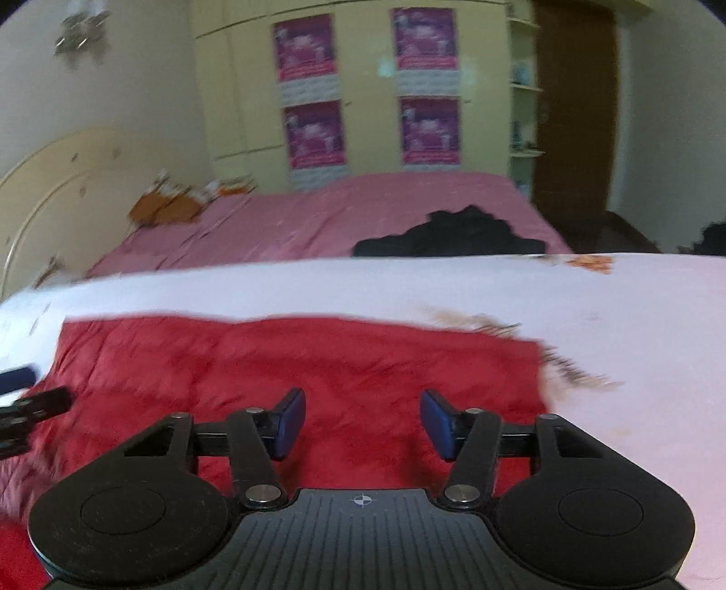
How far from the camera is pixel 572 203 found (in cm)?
238.9

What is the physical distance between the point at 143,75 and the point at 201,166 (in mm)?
789

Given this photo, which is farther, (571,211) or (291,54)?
(571,211)

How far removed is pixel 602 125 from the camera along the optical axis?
1958 mm

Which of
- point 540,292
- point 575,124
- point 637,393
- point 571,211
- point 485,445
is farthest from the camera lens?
point 571,211

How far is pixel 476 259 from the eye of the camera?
0.407 m

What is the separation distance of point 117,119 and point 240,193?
3.199ft

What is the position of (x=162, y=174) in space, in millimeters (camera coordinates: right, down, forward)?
(-1108, -774, 1502)

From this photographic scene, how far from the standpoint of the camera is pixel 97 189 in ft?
3.514

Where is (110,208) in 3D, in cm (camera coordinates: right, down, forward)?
(-115.9, -49.2, 117.6)

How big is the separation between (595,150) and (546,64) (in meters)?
0.815

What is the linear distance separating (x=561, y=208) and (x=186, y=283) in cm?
288.4

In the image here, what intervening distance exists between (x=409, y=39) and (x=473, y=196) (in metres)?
1.164

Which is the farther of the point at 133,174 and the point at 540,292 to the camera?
the point at 133,174

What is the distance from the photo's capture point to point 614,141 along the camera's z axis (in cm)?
201.7

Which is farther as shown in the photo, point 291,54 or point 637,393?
point 291,54

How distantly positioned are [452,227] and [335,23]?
5.448ft

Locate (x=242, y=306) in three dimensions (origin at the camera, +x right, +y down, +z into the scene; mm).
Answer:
(-136, -11, 360)

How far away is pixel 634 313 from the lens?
0.968ft

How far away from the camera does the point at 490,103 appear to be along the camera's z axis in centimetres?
171.8

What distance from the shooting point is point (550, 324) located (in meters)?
0.299

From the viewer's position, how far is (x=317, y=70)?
166.9cm

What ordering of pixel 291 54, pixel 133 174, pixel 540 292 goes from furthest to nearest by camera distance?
pixel 291 54
pixel 133 174
pixel 540 292
